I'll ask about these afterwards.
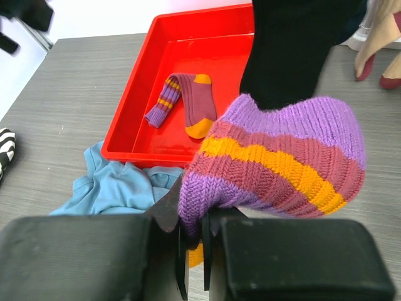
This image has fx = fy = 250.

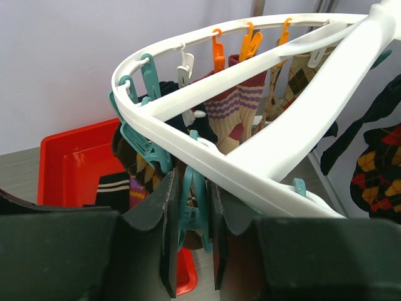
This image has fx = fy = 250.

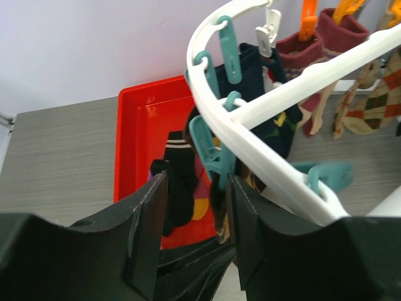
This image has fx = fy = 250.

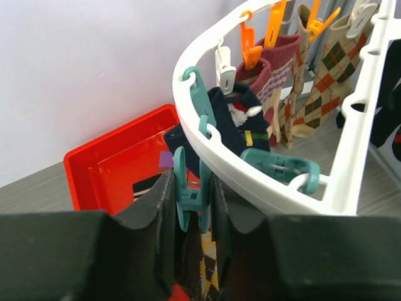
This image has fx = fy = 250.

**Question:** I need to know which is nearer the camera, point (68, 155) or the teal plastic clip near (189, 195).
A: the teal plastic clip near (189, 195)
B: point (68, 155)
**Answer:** A

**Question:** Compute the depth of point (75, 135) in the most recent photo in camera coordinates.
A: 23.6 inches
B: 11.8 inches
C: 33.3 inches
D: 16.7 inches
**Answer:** A

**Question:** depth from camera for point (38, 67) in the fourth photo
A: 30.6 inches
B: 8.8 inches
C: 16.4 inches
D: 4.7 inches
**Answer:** C

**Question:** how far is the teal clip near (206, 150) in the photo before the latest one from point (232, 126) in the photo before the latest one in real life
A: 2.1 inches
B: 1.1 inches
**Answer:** A

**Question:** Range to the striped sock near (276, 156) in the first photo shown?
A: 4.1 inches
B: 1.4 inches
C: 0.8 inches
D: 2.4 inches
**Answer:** A

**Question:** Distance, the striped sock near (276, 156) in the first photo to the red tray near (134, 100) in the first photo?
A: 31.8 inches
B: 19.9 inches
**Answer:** B

